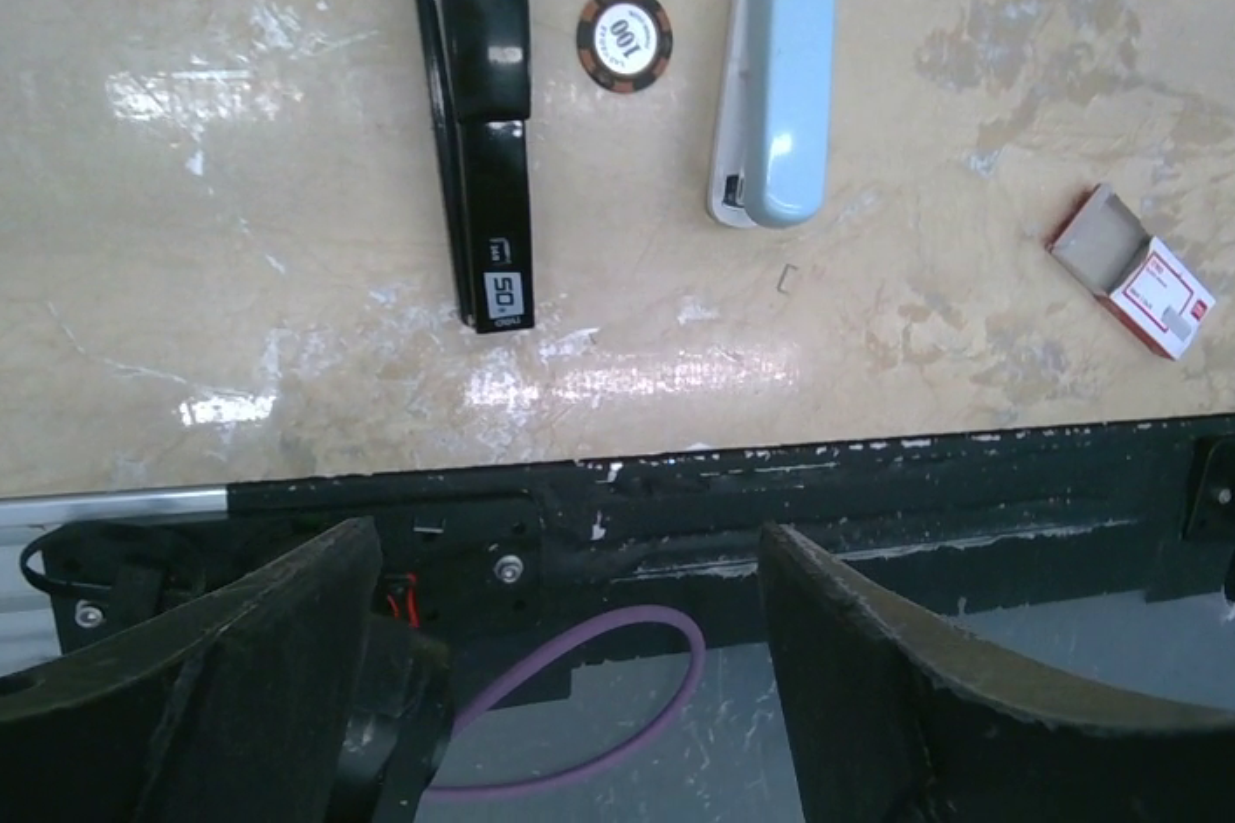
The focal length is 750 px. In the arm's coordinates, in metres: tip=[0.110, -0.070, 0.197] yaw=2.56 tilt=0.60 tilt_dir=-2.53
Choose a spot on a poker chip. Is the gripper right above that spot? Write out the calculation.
Poker chip: at (626, 37)
Where the gripper would land: (476, 342)
Error right in the image ≈ 0.064 m
Error up in the image ≈ 0.123 m
Image right, in the arm's axes = (cos(yaw), sin(yaw)) = (cos(2.56), sin(2.56)) = (-0.836, 0.549)
Image up, in the arm's axes = (-sin(yaw), cos(yaw)) = (-0.549, -0.836)
Move = error right × image right + error up × image up = 0.064 × (-0.836, 0.549) + 0.123 × (-0.549, -0.836) = (-0.121, -0.068) m
Goal = tip + move = (0.110, -0.070) + (-0.121, -0.068) = (-0.011, -0.138) m
Distance to move = √((-0.121)² + (-0.068)²) = 0.139 m
Lined up (within 0.02 m)? 0.139 ≥ 0.02, so no
